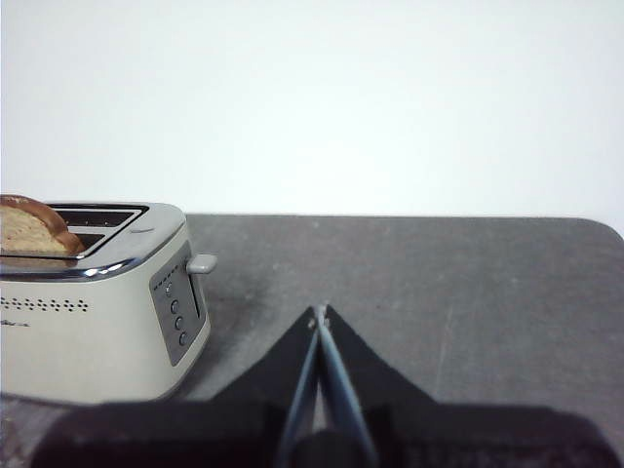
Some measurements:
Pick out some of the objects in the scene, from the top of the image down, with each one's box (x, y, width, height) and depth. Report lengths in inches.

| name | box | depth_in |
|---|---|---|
| bread slice | [0, 195, 85, 59] | 15.5 |
| cream toaster | [0, 203, 216, 202] | 15.7 |

